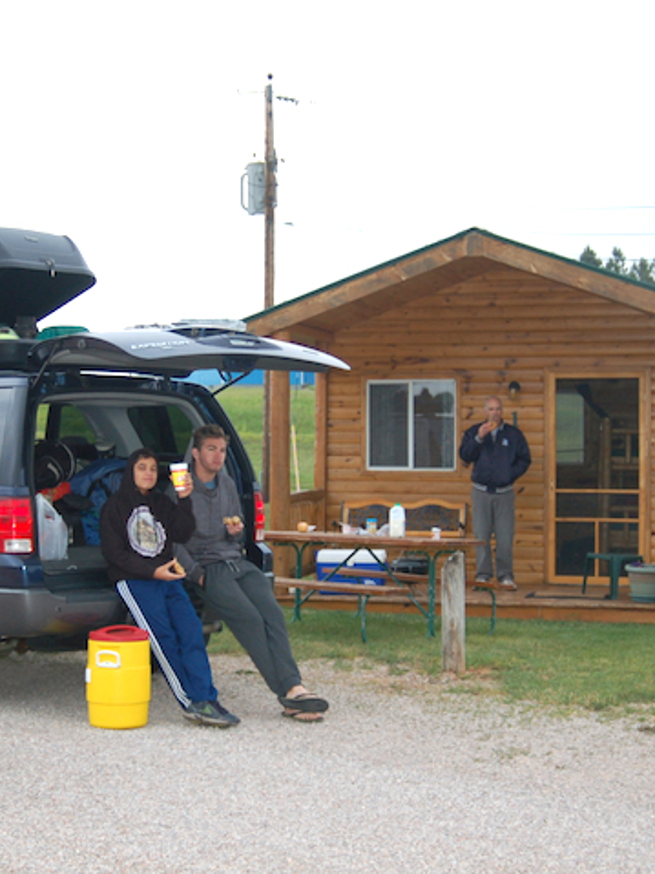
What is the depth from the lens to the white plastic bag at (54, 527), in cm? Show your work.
Edge pixels: (40, 493), (44, 561)
True size across the view ≈ 36.2 cm
Size in pixels = √((44 − 40)² + (561 − 493)²) = 68 px
Focal length ≈ 1230 px
Distance = focal length × true size / size in pixels = 1230 × 36.2 / 68 = 654.8 cm
